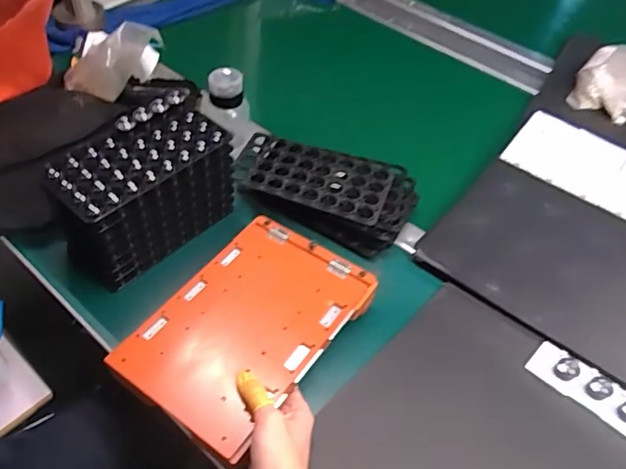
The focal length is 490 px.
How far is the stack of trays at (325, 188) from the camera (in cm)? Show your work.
Endpoints: (247, 142), (407, 222)
Physical size ≈ 23.6 cm
Size in pixels = sqrt((407 - 247)^2 + (222 - 142)^2) = 179 px
Depth = focal length * physical size / size in pixels = 490 * 23.6 / 179 = 64.6 cm
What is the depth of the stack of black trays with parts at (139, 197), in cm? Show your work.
Endpoints: (68, 248), (230, 136)
Physical size ≈ 23.3 cm
Size in pixels = sqrt((230 - 68)^2 + (248 - 136)^2) = 197 px
Depth = focal length * physical size / size in pixels = 490 * 23.3 / 197 = 58.0 cm
